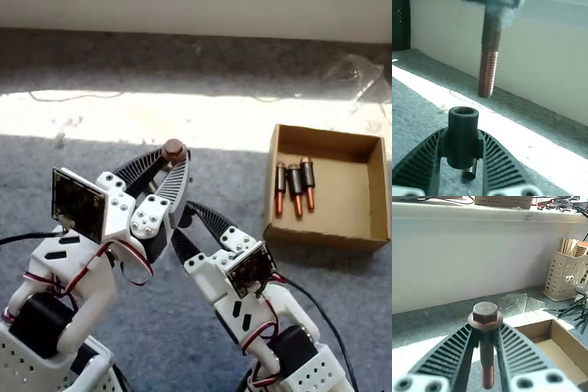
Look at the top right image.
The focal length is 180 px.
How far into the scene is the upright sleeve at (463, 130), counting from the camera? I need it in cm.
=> 10 centimeters.
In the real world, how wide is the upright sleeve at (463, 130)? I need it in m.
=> 0.02 meters.
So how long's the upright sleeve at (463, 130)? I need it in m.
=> 0.04 meters.
